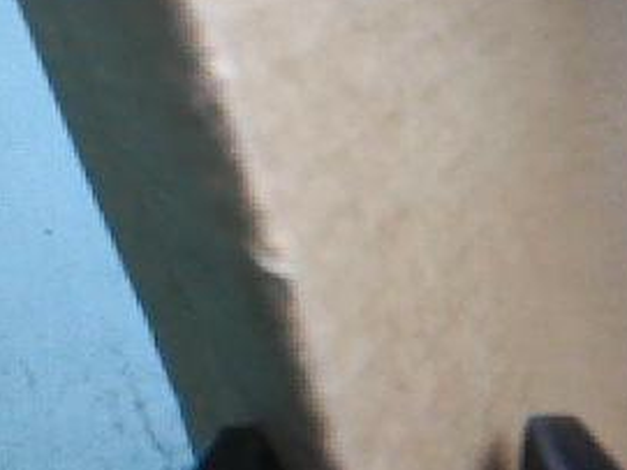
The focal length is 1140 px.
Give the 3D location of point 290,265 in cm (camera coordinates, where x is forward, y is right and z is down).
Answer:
(9.2, -0.2, 0.2)

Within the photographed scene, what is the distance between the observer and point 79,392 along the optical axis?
378 millimetres

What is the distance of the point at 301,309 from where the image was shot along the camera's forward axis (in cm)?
9.4

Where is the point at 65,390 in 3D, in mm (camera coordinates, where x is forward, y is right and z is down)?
(378, -79, 50)

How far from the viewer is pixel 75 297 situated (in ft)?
1.297

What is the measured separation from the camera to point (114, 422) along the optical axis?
375mm

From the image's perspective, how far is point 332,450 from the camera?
0.097 meters

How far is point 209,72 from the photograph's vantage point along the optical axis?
0.087 meters

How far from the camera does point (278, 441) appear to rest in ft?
0.353

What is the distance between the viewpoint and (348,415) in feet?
0.323

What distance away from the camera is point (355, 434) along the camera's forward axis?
99 mm

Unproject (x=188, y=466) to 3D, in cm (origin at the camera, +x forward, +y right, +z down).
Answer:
(37.3, -4.0, 7.4)
